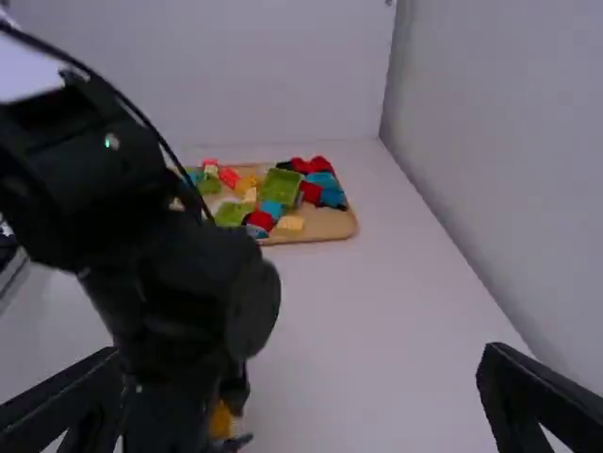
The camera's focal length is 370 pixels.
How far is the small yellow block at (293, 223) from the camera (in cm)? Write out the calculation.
Real span ~ 4.3 cm
Opposite edges: (279, 221), (304, 226)
Span in pixels = sqrt((304 - 279)**2 + (226 - 221)**2) = 25 px
Depth = focal length * real span / span in pixels = 370 * 4.3 / 25 = 63.6 cm
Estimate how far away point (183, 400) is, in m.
0.25
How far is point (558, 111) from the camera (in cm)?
42.1
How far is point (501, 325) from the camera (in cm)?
48.8
